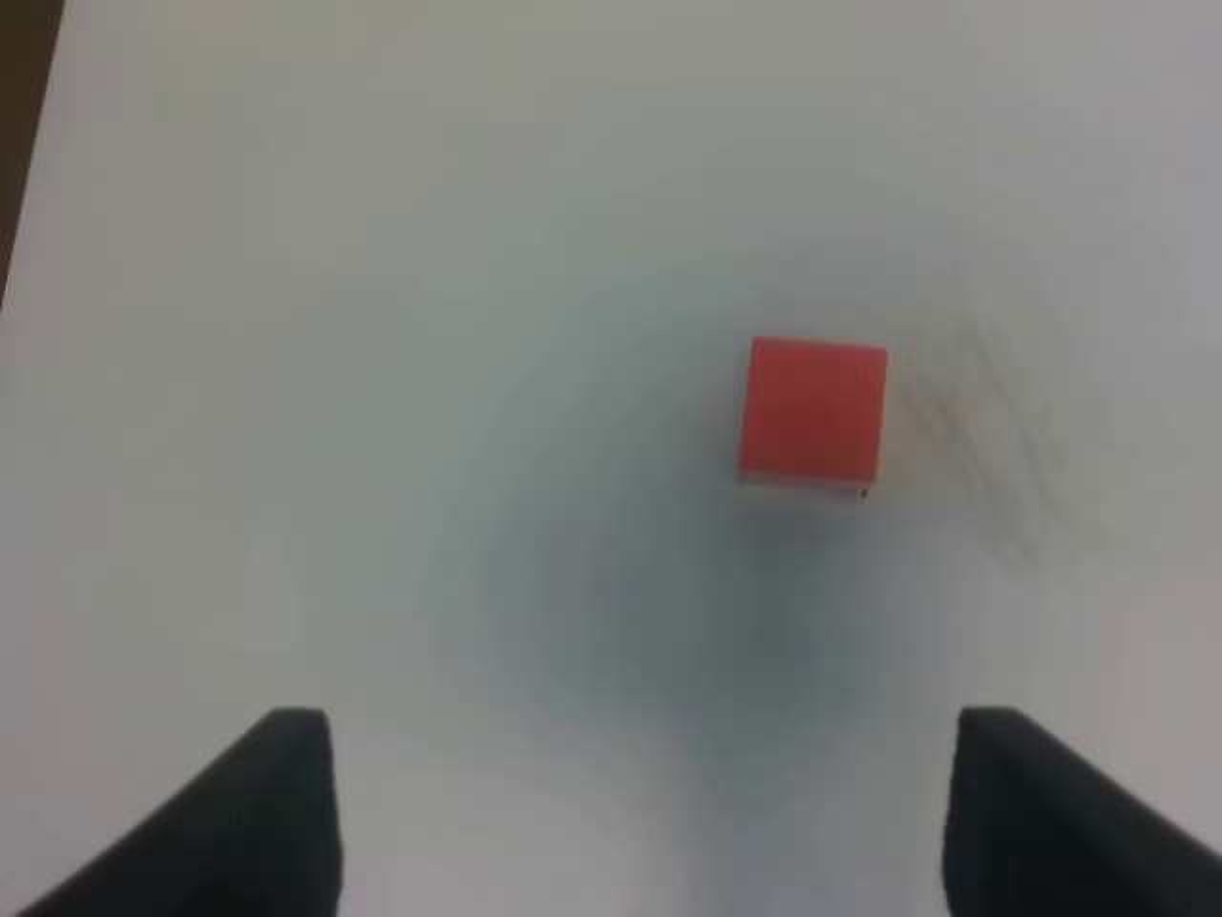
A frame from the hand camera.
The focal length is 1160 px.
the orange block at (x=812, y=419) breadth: 4 cm.
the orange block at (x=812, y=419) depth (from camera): 35 cm.
